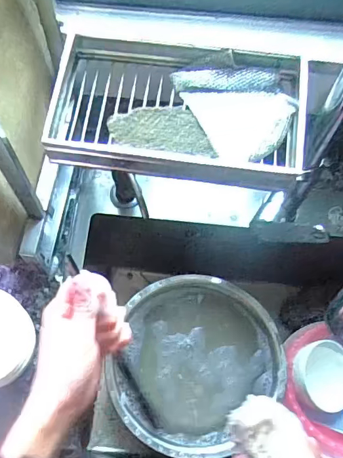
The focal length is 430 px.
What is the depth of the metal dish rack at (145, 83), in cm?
46.7
